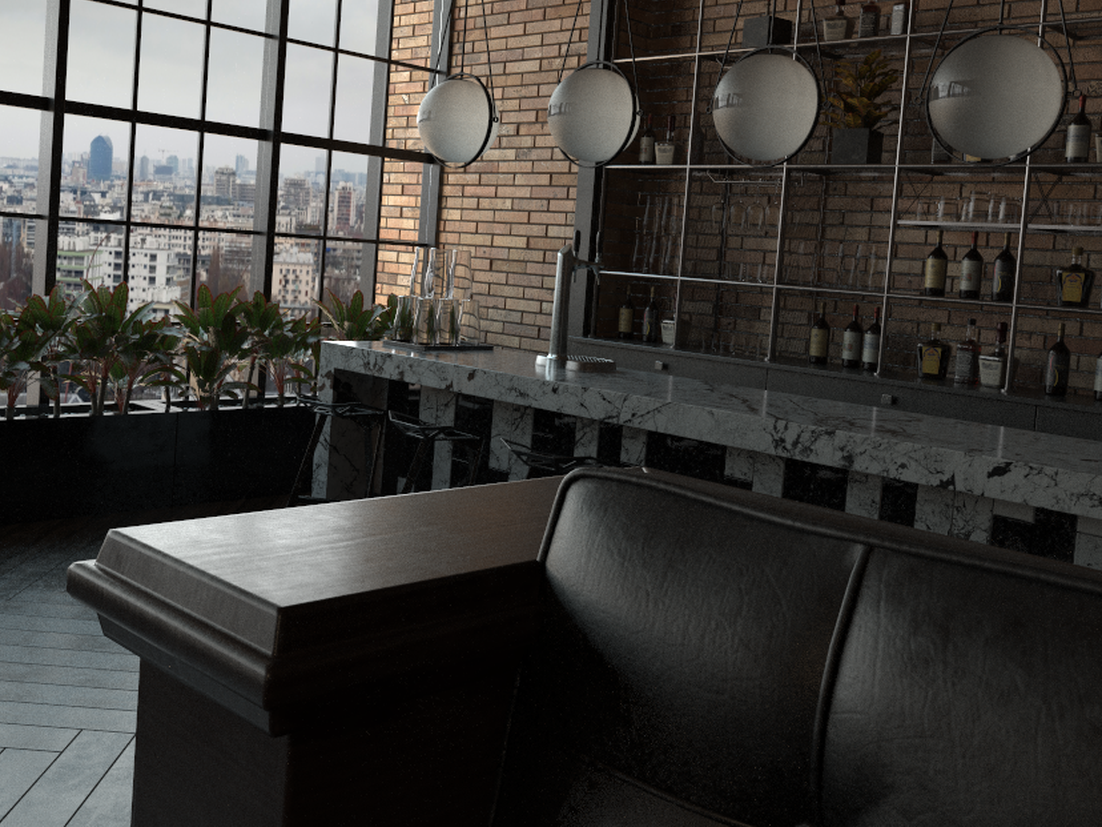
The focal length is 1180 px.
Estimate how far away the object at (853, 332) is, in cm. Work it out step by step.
Edges: (855, 304), (851, 368)
Real size ~ 30.1 cm
Size in the image = sqrt((855 - 851)**2 + (368 - 304)**2) = 64 px
Distance = focal length * real size / size in the image = 1180 * 30.1 / 64 = 555.0 cm
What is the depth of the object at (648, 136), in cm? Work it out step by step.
Edges: (647, 115), (647, 164)
Real size ~ 26.5 cm
Size in the image = 164 - 115 = 49 px
Distance = focal length * real size / size in the image = 1180 * 26.5 / 49 = 638.2 cm
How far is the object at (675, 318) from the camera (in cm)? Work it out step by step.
Edges: (678, 292), (678, 348)
Real size ~ 29.3 cm
Size in the image = 348 - 292 = 56 px
Distance = focal length * real size / size in the image = 1180 * 29.3 / 56 = 617.4 cm
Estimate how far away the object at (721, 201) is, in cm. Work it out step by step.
Edges: (721, 179), (721, 229)
Real size ~ 25.1 cm
Size in the image = 229 - 179 = 50 px
Distance = focal length * real size / size in the image = 1180 * 25.1 / 50 = 592.4 cm
